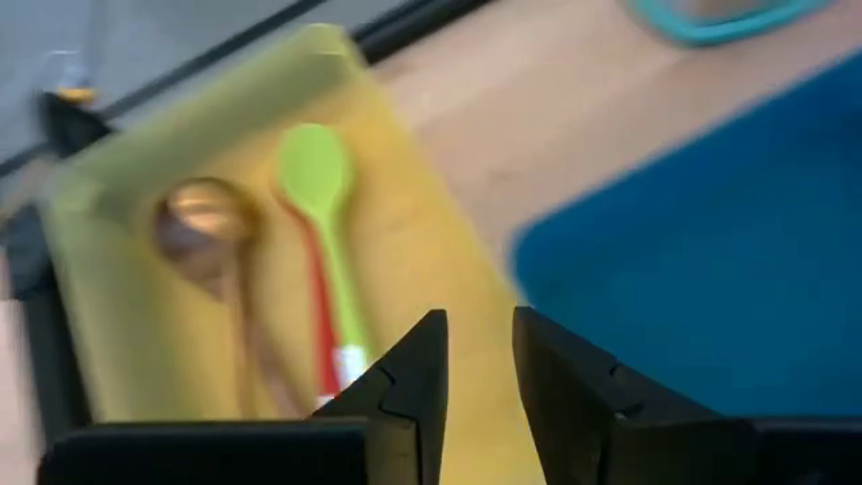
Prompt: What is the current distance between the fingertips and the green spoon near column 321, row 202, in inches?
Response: 7.3 inches

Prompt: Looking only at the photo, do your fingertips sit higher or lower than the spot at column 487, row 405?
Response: Higher

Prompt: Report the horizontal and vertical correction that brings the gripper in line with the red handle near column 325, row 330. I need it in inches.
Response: Left by 3.0 inches, down by 3.1 inches

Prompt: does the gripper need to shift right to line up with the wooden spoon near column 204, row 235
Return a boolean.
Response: False

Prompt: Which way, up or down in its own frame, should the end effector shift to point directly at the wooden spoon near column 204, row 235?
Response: Down

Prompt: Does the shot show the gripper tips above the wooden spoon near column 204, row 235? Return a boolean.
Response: False

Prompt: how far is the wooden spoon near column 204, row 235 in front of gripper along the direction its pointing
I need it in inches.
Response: 6.3 inches

